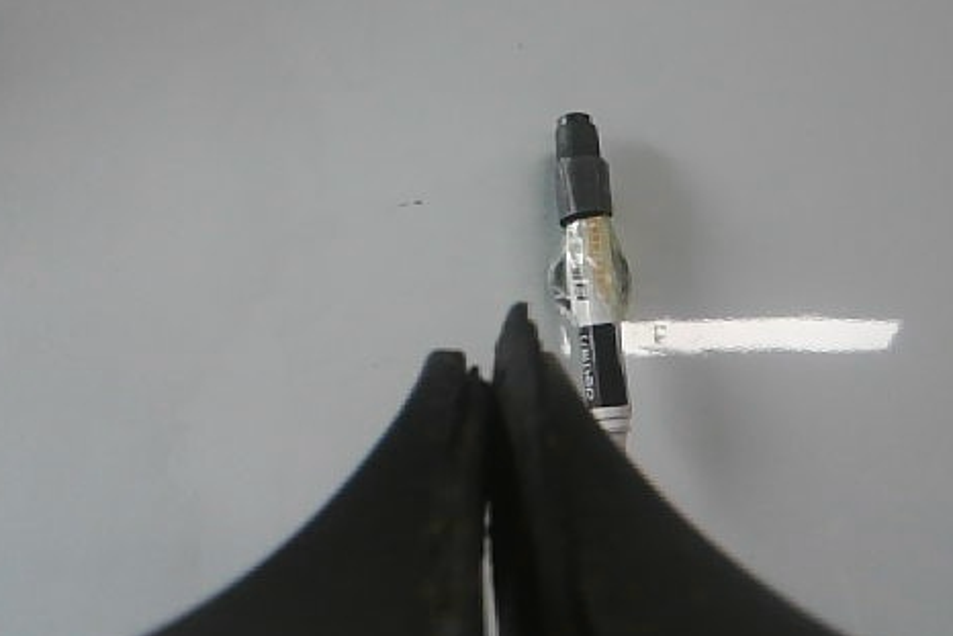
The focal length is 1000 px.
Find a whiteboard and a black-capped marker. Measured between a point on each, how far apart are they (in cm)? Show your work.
Whiteboard: at (150, 56), depth ≈ 39.2 cm
Black-capped marker: at (587, 262), depth ≈ 35.2 cm
Difference in the image plane ≈ 18.4 cm
Depth difference = 39.2 − 35.2 = 4.0 cm
Distance = √(difference in the image plane² + depth difference²) = √(18.4² + 4.0²) = 18.8 cm
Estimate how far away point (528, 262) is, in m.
0.38
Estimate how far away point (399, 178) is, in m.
0.38
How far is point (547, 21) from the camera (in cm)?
39.8
